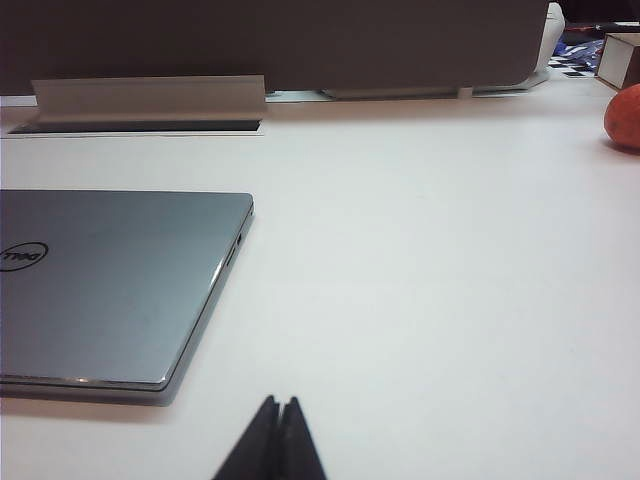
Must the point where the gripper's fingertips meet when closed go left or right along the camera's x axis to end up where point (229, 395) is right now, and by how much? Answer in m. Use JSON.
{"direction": "left", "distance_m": 0.047}

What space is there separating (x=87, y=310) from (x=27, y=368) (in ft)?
0.165

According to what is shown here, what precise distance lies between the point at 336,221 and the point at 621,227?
25.4 centimetres

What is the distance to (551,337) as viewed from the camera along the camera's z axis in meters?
0.298

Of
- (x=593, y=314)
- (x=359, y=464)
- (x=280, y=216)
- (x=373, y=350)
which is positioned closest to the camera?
(x=359, y=464)

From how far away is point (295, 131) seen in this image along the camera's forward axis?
0.636m

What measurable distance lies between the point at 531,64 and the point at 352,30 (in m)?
0.278

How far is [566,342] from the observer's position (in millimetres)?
294

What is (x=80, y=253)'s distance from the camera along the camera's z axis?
360 mm

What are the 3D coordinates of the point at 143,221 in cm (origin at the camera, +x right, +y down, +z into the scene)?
(-15.9, -1.5, 39.8)

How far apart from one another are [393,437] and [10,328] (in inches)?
9.73

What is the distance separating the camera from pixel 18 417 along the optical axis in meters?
0.258

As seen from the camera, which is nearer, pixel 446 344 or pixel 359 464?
pixel 359 464

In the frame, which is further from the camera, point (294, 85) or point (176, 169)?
point (294, 85)

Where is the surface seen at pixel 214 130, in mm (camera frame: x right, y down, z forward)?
(-159, -155, 652)

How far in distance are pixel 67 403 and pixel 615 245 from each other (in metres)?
0.421

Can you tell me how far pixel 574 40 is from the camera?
1.070 m

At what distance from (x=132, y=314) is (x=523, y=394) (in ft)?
0.807

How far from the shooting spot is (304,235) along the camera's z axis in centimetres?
41.0

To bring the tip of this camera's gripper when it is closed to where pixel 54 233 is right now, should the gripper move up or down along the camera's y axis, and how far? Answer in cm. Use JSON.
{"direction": "up", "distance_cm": 4.1}

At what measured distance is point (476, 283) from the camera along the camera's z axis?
0.347 m

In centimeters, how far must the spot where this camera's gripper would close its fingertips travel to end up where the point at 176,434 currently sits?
18.1

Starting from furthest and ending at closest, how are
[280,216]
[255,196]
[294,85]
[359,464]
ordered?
[294,85] → [255,196] → [280,216] → [359,464]

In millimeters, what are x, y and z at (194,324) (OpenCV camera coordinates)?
(-84, 55, 291)

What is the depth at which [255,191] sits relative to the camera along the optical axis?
1.594ft

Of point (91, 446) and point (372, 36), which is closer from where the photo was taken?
point (91, 446)

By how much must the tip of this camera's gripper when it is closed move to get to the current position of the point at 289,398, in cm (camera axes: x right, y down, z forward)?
(-1.2, 5.6, 16.9)
